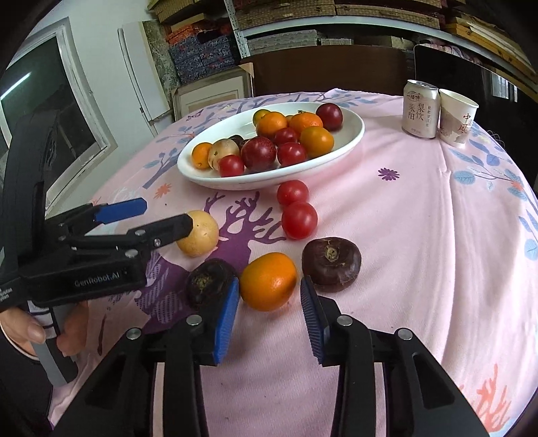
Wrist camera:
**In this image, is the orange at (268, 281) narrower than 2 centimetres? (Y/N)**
N

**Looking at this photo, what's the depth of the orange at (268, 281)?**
~11.4 centimetres

